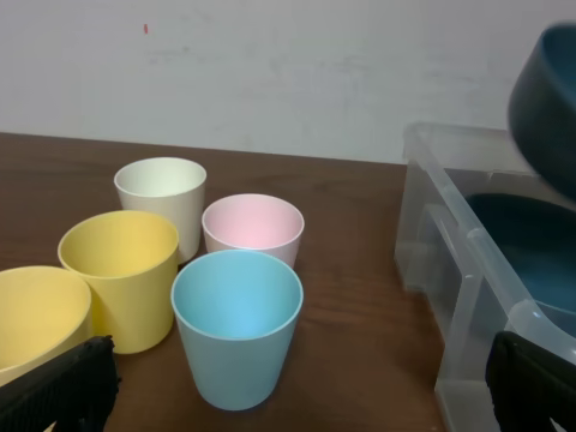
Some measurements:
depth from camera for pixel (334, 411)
26cm

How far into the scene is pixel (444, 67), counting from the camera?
53cm

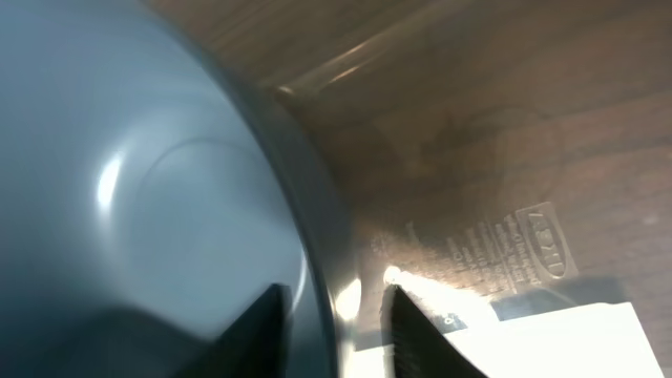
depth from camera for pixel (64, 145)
14cm

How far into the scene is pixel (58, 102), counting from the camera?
13cm

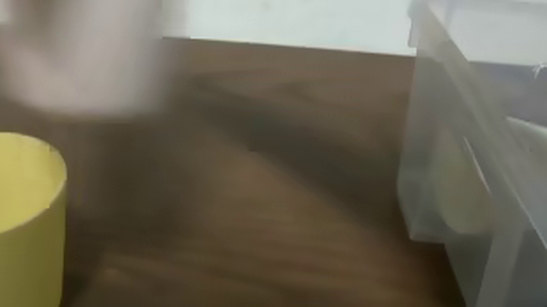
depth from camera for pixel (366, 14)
58cm

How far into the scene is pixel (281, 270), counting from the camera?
34cm

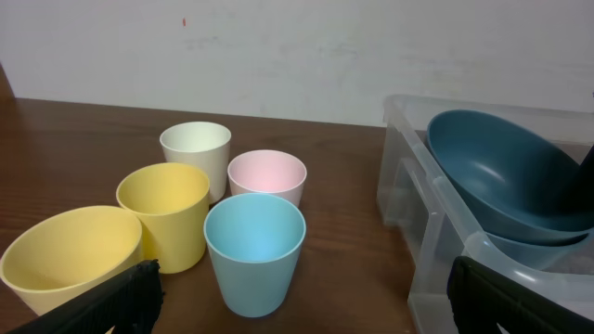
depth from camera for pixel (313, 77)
56cm

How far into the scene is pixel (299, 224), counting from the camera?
25cm

